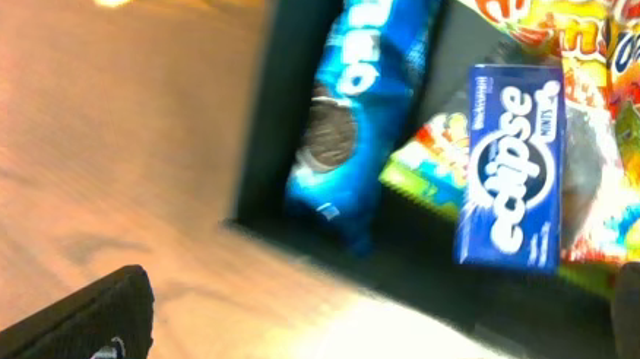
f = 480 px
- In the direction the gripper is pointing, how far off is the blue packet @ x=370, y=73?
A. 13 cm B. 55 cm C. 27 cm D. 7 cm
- A
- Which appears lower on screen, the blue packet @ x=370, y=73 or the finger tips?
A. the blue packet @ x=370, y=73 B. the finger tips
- B
